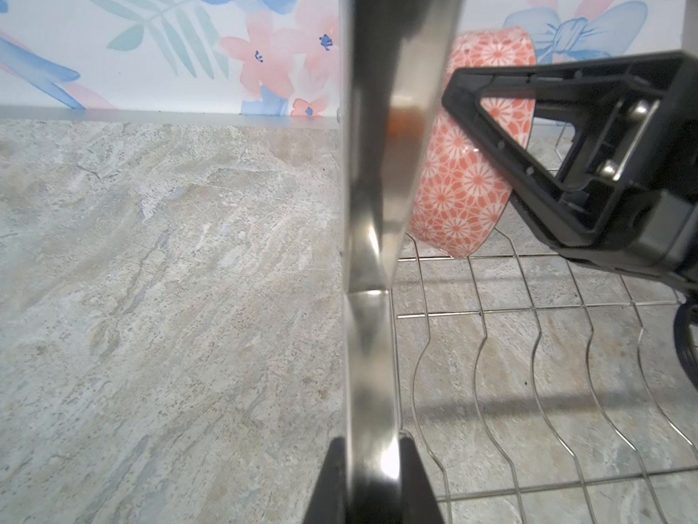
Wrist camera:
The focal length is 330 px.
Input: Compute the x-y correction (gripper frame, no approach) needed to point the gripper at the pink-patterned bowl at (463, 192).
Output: 4.0 cm to the right, 4.9 cm up.
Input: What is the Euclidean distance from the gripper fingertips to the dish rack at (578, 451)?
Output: 18.5 cm.
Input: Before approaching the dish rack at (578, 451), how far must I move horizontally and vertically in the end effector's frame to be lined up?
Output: 12.9 cm to the right, 10.7 cm down.
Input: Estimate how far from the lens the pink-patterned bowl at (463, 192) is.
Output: 14.9 cm.
